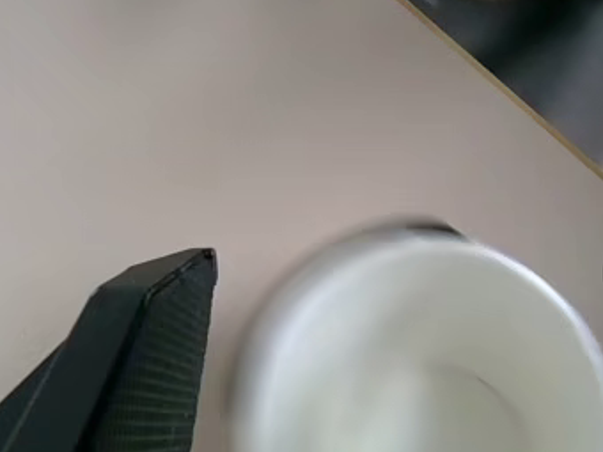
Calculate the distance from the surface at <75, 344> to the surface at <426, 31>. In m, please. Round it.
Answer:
They're about 0.29 m apart.
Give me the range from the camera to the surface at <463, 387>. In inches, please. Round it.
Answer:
I'd estimate 9 in.
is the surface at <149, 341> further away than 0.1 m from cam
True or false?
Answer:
false
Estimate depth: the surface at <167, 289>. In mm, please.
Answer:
Maybe 82 mm.
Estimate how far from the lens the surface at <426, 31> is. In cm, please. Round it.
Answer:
33 cm.
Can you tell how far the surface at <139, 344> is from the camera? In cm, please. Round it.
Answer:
The surface at <139, 344> sits about 7 cm away.
